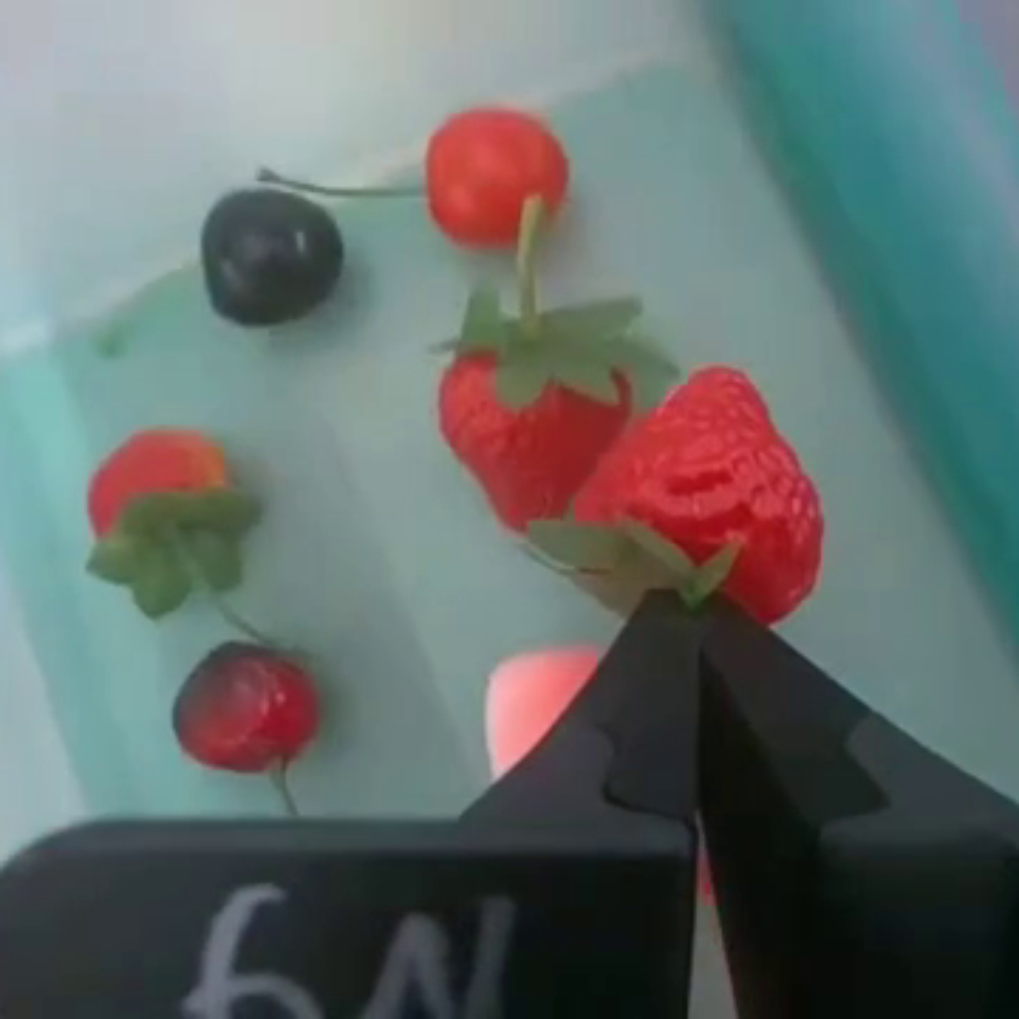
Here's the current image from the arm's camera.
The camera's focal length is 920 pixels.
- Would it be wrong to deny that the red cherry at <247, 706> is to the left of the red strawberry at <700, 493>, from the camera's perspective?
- Yes.
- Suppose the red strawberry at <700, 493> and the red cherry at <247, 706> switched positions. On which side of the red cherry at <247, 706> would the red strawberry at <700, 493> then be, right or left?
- Left.
